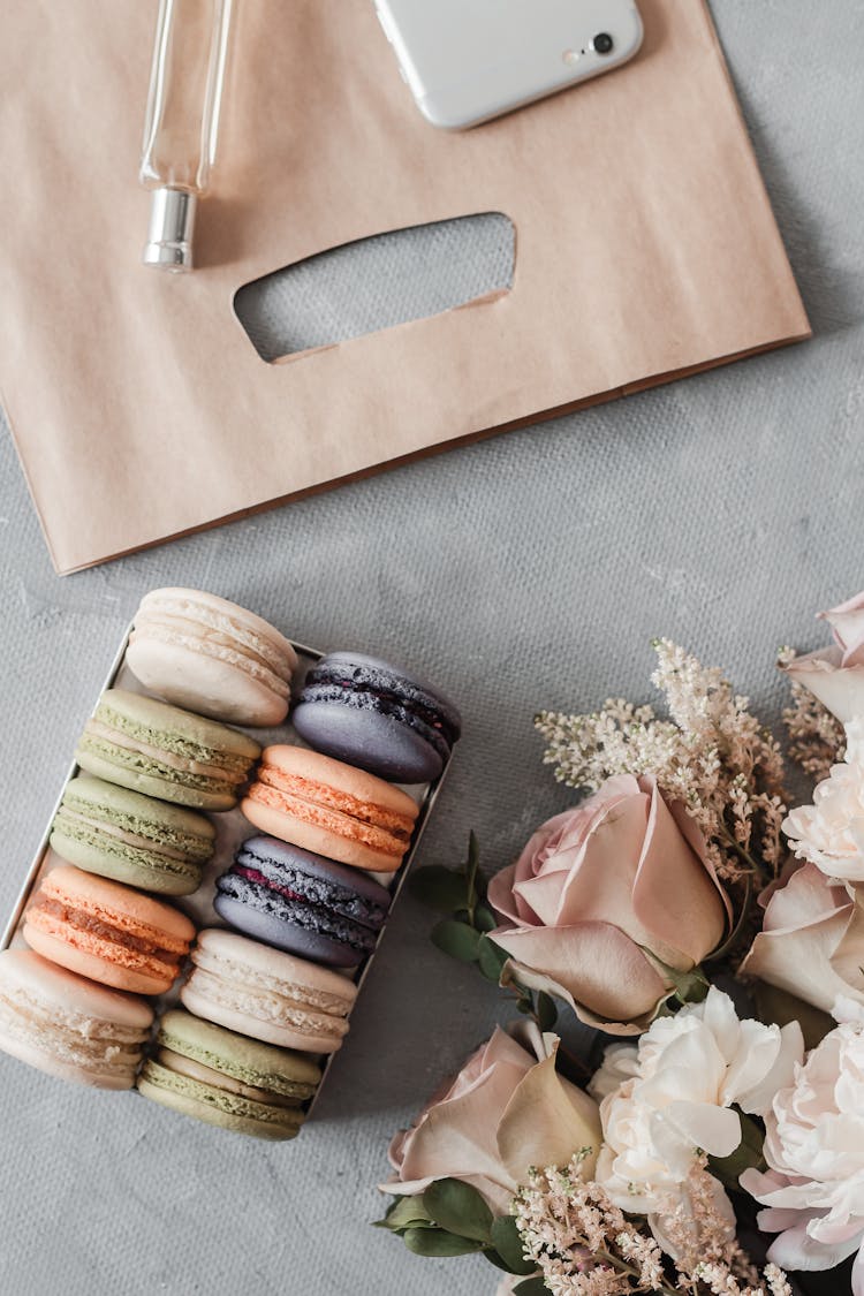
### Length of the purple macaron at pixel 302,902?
4.5 cm

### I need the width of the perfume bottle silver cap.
1.2 cm

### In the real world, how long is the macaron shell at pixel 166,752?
4.6 cm

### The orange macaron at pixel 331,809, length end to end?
4.5 cm

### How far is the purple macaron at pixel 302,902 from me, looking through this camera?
48.3 cm

